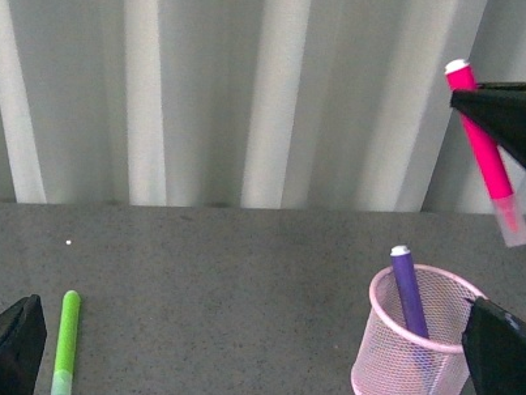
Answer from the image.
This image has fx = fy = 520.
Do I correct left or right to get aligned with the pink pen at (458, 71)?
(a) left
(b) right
(b)
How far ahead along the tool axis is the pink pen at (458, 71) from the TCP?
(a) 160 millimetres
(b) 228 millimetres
(b)
